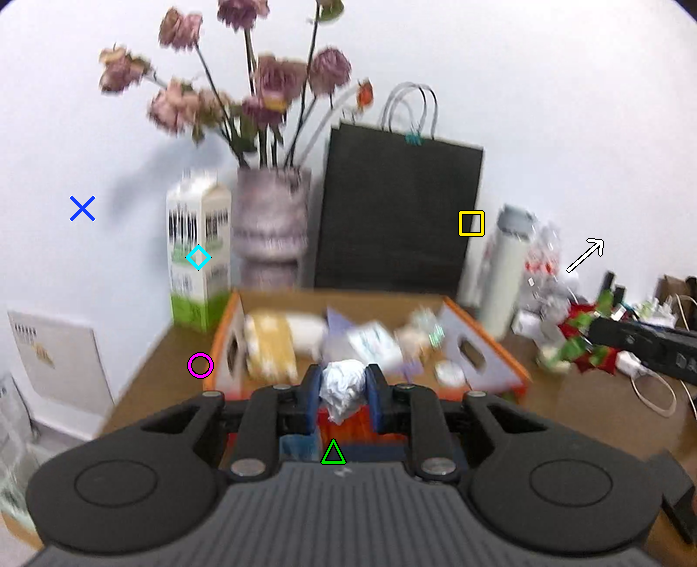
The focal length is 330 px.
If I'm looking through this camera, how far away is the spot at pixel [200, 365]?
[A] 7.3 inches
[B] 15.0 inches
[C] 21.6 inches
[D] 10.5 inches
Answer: B
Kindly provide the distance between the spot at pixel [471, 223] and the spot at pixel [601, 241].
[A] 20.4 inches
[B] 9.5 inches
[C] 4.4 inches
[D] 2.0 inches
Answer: A
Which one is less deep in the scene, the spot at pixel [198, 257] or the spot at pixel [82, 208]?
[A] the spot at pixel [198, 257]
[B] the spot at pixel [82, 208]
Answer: A
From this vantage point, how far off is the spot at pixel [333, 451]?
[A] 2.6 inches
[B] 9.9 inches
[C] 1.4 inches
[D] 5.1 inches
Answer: B
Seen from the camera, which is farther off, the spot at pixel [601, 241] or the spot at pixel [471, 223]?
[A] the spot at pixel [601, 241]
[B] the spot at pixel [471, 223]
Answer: A
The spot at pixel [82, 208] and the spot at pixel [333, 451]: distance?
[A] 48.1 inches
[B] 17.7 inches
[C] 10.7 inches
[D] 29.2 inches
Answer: D
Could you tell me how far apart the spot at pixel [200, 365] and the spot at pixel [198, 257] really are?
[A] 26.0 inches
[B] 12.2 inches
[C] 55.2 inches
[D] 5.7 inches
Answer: D
